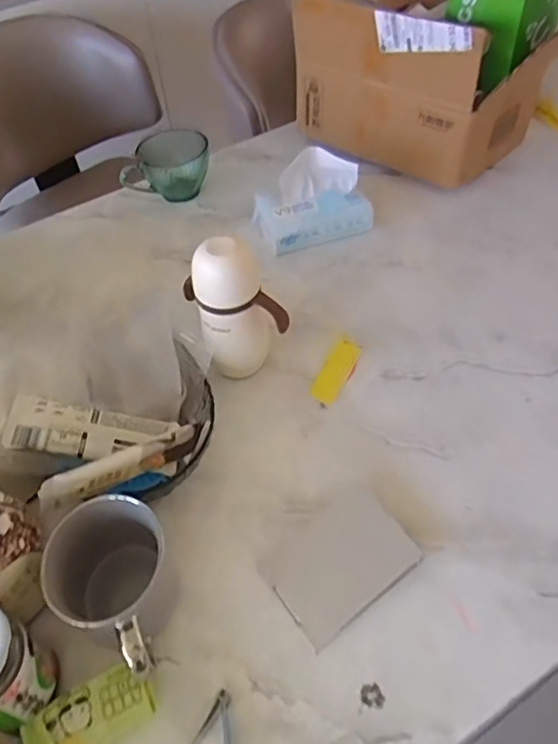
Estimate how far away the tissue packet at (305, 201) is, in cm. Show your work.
Edges: (257, 229), (368, 199)
True size ≈ 15.3 cm
Apparent size = sqrt((368 - 257)^2 + (229 - 199)^2) = 115 px
Focal length ≈ 570 px
Distance from the camera = focal length * true size / apparent size = 570 * 15.3 / 115 = 75.8 cm
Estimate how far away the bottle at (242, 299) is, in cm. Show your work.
Edges: (197, 246), (265, 362)
True size ≈ 13.8 cm
Apparent size = sqrt((265 - 197)^2 + (362 - 246)^2) = 134 px
Distance from the camera = focal length * true size / apparent size = 570 * 13.8 / 134 = 58.7 cm
